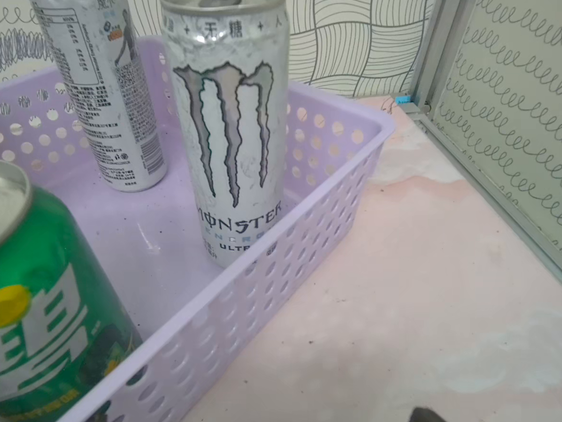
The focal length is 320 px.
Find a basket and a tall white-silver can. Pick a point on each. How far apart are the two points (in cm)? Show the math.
Basket: pixel (199, 307), depth ≈ 11.5 cm
Tall white-silver can: pixel (224, 16), depth ≈ 12.0 cm
Offset across the image ≈ 10.1 cm
Depth offset = 12.0 - 11.5 = 0.5 cm
Distance = √(offset across the image² + depth offset²) = √(10.1² + 0.5²) = 10.1 cm
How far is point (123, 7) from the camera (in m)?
0.207
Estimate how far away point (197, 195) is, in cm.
19.2
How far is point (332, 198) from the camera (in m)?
0.167
